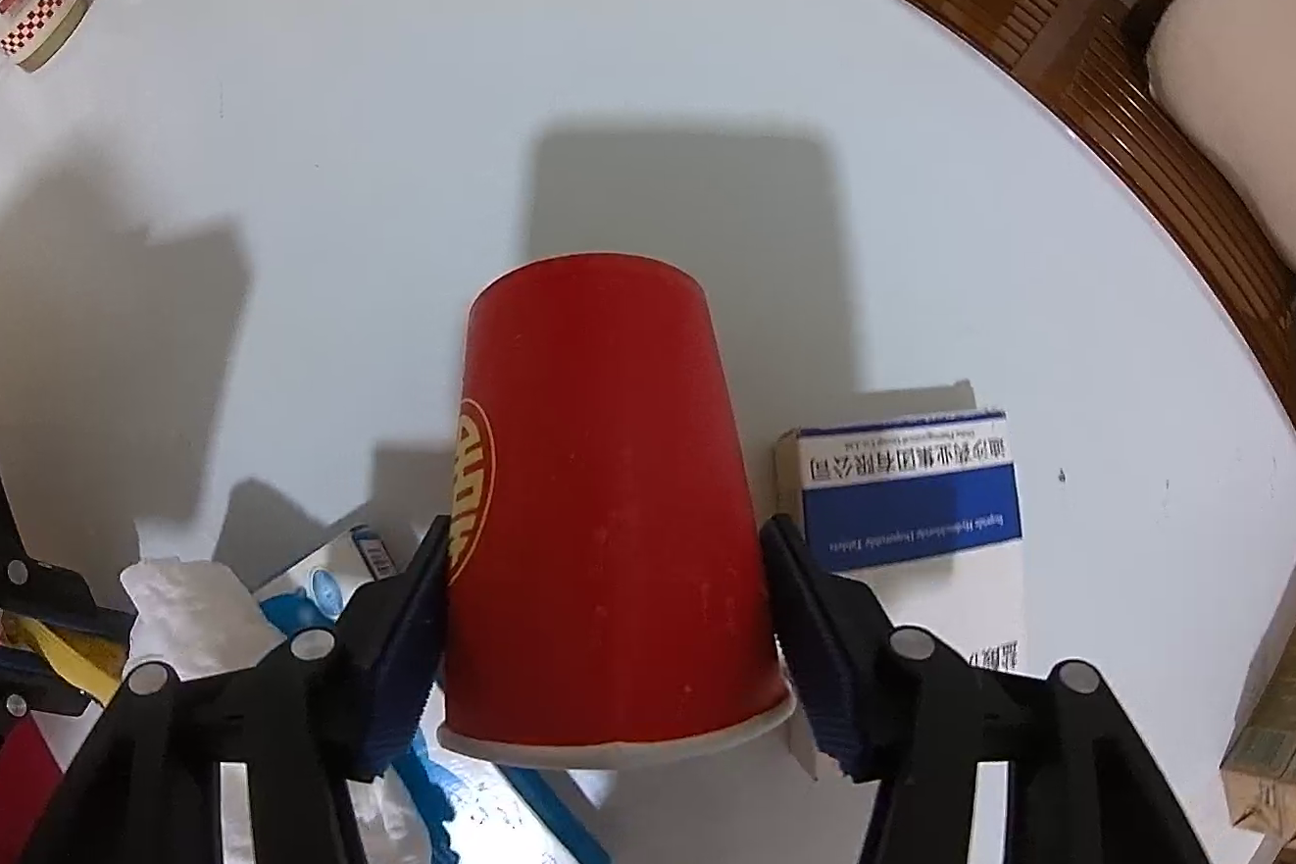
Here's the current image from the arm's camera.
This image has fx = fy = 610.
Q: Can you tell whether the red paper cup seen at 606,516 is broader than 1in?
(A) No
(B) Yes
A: (B) Yes
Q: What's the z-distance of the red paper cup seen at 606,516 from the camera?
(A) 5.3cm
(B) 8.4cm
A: (B) 8.4cm
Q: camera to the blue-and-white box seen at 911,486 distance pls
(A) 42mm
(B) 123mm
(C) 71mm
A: (B) 123mm
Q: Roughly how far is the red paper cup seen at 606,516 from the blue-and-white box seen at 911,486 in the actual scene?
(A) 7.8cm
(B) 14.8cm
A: (A) 7.8cm
